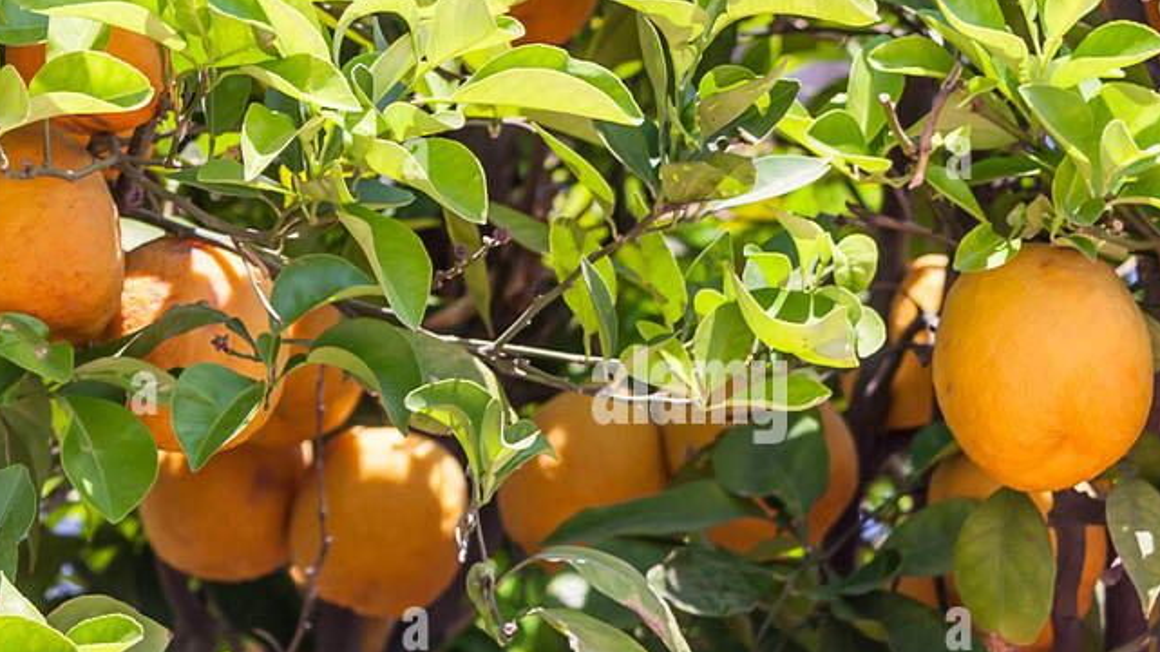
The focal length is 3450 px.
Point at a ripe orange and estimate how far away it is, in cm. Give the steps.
Pixel: (1043, 368)
Endpoints: (1032, 247), (1055, 489)
Apparent span = √((1055 - 1032)² + (489 - 247)²) = 243 px
Real span ≈ 7.6 cm
Distance = focal length · real span / apparent span = 3450 · 7.6 / 243 = 107.9 cm
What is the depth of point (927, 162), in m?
1.07
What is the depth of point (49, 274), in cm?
105.7
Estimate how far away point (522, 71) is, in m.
0.99
